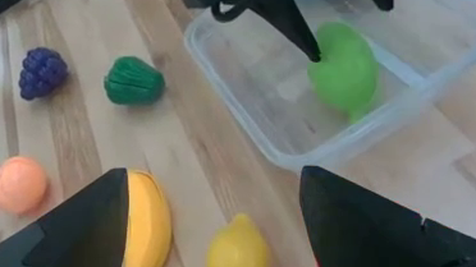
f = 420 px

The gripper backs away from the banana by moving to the right.
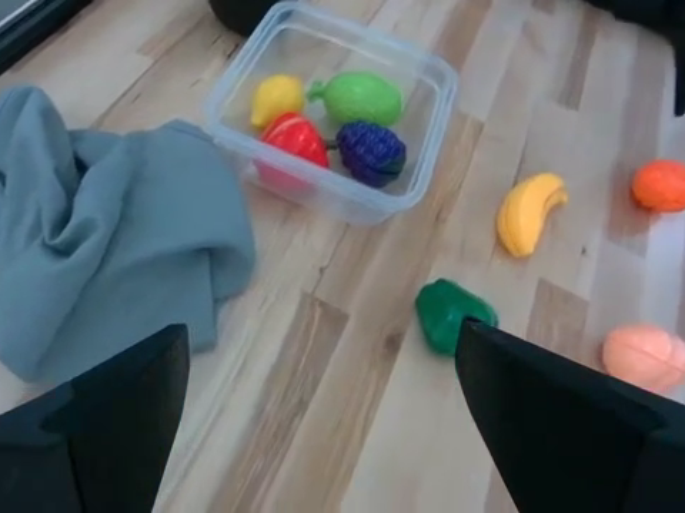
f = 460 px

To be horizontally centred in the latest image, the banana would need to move left.
